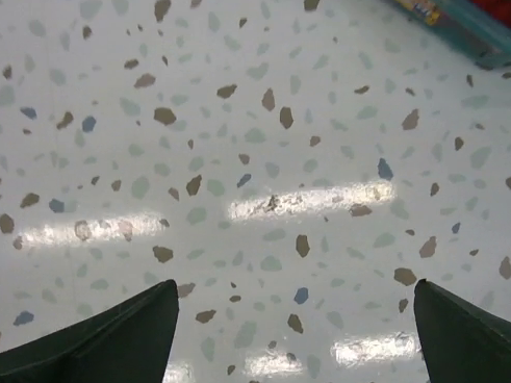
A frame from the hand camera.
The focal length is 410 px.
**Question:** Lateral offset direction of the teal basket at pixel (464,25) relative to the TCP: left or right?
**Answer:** right

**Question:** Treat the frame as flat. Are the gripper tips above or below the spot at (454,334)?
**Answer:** above

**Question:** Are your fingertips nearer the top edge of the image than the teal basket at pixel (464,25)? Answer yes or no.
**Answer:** no

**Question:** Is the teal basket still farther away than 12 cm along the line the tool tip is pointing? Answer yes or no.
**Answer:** yes

